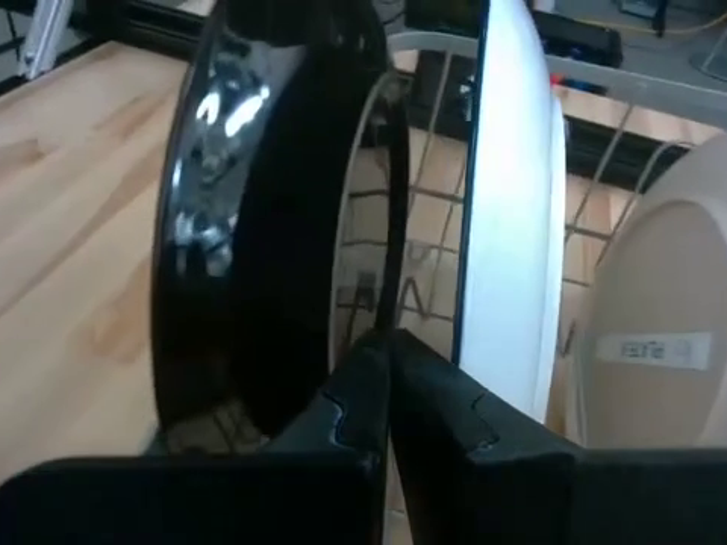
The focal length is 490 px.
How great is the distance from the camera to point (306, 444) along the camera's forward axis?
6.0 centimetres

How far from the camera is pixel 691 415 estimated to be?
149 mm

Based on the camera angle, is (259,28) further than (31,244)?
No

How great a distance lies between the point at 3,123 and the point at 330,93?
417 millimetres

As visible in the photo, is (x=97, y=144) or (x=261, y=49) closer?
(x=261, y=49)

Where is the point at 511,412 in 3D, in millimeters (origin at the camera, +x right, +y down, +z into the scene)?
(21, 19, 69)

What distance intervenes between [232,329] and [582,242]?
0.35 meters

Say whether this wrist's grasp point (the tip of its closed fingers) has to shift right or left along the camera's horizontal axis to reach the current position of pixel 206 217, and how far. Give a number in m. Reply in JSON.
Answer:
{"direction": "left", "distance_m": 0.041}

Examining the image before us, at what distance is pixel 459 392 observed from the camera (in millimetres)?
75

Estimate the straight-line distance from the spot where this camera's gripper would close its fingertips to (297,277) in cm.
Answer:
3.0

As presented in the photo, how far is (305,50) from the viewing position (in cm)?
11.7

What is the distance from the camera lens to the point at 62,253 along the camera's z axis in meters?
0.32

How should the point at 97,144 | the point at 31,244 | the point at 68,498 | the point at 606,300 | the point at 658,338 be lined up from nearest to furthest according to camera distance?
the point at 68,498
the point at 658,338
the point at 606,300
the point at 31,244
the point at 97,144

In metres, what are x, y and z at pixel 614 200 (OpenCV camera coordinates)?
(0.224, -0.065, 0.443)

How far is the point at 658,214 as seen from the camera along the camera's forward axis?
7.82 inches

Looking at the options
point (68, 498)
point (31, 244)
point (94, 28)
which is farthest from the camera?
point (94, 28)

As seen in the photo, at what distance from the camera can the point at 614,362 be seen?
0.660 ft

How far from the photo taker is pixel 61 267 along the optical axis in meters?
0.31

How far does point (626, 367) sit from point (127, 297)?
271mm

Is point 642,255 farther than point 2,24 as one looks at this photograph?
No

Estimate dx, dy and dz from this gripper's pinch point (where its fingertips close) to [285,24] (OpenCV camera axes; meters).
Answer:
(-0.026, -0.075, 0.004)

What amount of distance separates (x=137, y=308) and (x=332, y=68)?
0.748 ft

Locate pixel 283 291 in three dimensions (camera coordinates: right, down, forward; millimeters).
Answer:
(-19, 4, 115)

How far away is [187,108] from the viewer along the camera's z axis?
3.97 inches

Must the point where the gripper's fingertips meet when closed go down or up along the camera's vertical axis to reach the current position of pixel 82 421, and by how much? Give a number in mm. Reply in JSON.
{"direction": "down", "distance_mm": 57}

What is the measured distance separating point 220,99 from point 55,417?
0.713 ft

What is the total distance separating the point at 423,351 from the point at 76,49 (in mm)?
576
